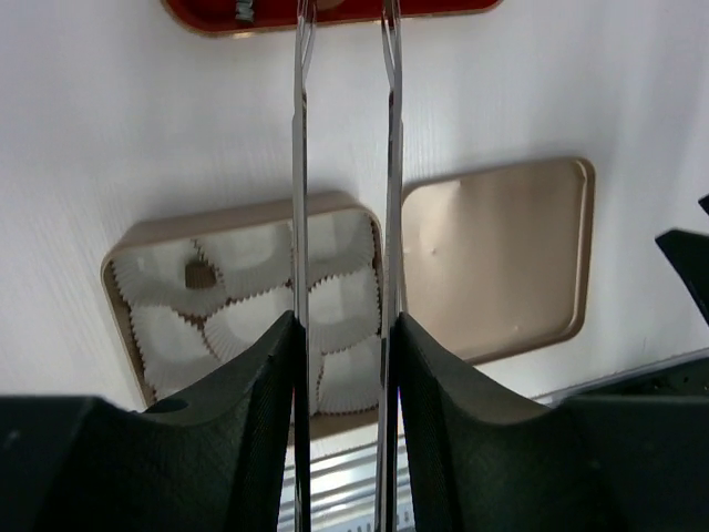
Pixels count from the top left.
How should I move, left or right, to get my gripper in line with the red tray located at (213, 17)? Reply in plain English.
To reach the red tray located at (213, 17), the hand has to go left.
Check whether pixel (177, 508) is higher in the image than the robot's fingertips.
No.
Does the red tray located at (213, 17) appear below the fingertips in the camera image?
No.
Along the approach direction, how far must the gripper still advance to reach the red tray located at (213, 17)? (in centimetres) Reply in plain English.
The axial distance from the jaws to the red tray located at (213, 17) is 22.6 centimetres.
